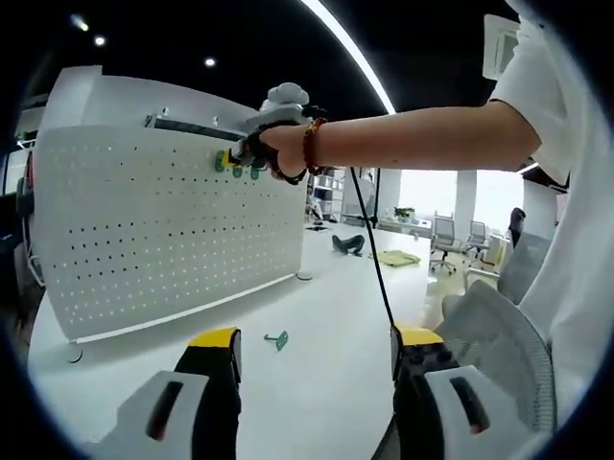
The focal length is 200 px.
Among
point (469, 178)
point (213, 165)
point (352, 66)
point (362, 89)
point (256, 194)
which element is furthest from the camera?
point (469, 178)

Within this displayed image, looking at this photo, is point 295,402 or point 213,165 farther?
point 213,165

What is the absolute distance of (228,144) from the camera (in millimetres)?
379

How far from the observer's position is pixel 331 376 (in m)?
0.258

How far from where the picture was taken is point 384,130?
17.1 cm

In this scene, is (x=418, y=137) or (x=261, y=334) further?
(x=261, y=334)

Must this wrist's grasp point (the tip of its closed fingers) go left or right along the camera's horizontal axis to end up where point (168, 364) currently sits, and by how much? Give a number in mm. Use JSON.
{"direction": "left", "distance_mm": 224}

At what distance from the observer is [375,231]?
1839 millimetres

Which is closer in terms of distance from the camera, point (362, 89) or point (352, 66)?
point (352, 66)

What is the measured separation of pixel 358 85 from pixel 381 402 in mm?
3721

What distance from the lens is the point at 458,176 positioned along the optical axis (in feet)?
14.380

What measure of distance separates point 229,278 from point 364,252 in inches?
29.79

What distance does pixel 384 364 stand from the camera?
282 millimetres

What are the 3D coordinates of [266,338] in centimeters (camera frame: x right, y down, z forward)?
(-8.5, 19.3, 33.5)

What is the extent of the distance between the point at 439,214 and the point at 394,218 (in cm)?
222.6

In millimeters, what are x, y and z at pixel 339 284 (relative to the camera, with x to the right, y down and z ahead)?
(86, 157, 629)

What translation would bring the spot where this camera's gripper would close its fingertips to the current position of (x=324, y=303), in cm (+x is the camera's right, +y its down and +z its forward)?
(3.5, 12.6, 37.5)

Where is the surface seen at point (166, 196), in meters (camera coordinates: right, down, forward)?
(-0.262, -0.068, 0.293)

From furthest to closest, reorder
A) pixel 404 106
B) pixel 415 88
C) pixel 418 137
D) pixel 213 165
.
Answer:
1. pixel 404 106
2. pixel 415 88
3. pixel 213 165
4. pixel 418 137

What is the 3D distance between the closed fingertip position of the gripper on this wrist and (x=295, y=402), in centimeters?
19.2

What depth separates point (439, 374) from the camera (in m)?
0.052

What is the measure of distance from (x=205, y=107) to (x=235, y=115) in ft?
1.917

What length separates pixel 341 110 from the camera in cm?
364.9

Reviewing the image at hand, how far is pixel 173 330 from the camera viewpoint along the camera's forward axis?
29.4 centimetres

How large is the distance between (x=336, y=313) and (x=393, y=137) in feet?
1.302

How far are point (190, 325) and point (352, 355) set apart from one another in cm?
31.9

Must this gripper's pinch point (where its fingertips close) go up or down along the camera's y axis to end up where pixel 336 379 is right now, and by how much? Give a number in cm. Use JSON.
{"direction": "down", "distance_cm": 17.2}
